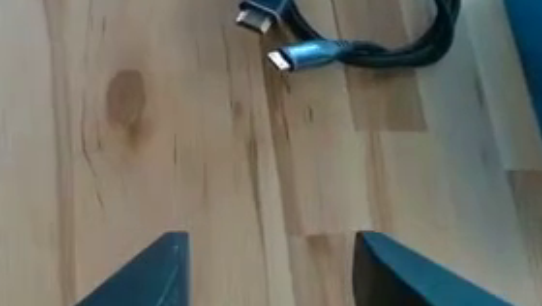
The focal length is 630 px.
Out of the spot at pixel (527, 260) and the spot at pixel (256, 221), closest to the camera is the spot at pixel (256, 221).
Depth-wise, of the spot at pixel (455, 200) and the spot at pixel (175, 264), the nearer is the spot at pixel (175, 264).
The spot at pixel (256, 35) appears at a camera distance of 30 cm.
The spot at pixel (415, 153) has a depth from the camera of 32 cm.
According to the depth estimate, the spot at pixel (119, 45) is 27 cm from the camera.
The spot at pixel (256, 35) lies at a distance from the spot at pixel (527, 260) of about 17 cm.
